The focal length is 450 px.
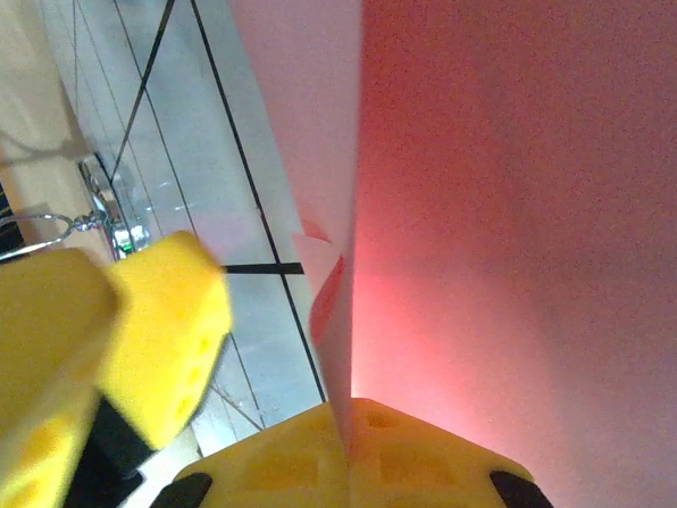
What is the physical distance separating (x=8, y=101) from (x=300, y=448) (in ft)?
2.354

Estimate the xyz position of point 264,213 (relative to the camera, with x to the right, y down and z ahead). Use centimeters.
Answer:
(-2.5, -1.4, 14.9)

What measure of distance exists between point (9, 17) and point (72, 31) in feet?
1.121

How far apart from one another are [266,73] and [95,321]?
7.6 centimetres

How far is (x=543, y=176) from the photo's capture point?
0.202 feet

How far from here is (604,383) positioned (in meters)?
0.064

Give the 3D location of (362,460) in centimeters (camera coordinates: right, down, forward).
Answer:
(0.4, 3.1, 6.6)

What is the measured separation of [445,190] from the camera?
0.078 m

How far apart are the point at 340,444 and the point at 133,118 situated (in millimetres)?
269

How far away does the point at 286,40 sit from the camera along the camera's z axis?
4.10 inches

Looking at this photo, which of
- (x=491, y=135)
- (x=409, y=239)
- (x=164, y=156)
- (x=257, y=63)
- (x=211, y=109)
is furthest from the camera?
(x=164, y=156)

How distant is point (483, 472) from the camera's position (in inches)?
2.44

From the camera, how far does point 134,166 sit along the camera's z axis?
32.9 centimetres

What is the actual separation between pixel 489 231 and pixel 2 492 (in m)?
0.086

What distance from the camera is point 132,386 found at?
119 millimetres

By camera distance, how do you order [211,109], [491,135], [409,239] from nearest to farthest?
[491,135] → [409,239] → [211,109]

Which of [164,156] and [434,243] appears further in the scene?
[164,156]

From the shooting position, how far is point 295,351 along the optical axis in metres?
0.168

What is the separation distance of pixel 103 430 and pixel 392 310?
0.090 meters

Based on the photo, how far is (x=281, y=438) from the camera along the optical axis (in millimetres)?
73

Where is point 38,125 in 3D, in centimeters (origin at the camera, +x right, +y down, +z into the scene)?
(-41.1, -17.5, 60.8)

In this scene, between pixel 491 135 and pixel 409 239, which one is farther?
pixel 409 239

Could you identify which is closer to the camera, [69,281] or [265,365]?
[69,281]
